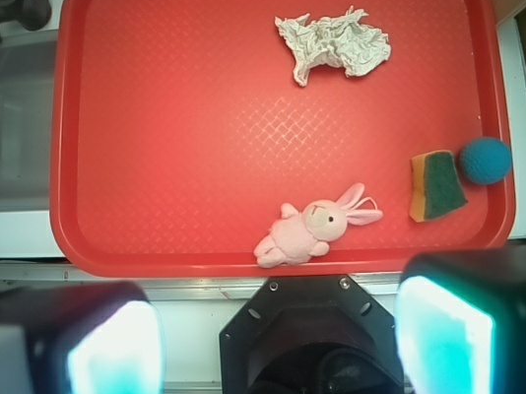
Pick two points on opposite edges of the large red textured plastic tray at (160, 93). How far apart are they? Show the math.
Physical size ≈ 40.4 cm
Edges: (53, 117), (504, 103)
Apparent size = √((504 - 53)² + (117 - 103)²) = 451 px
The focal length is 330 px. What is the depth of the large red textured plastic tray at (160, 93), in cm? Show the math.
Depth = focal length · physical size / apparent size = 330 · 40.4 / 451 = 29.6 cm
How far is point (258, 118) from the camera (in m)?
0.29
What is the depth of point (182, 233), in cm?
28.5
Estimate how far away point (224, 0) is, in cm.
30.2
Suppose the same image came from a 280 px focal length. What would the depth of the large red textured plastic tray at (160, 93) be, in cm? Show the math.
Depth = focal length · physical size / apparent size = 280 · 40.4 / 451 = 25.1 cm
